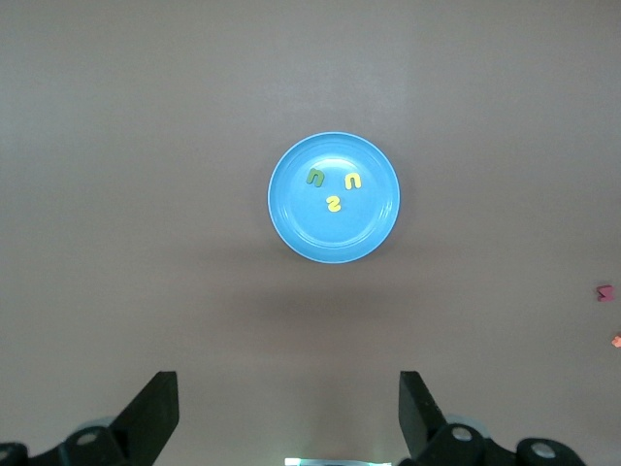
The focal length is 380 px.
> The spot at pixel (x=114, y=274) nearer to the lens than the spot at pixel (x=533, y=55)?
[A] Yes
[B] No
B
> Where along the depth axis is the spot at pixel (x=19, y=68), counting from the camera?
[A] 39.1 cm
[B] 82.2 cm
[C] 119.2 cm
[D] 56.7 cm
D
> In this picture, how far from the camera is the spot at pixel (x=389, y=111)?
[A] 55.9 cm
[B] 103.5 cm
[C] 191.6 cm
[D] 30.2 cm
A
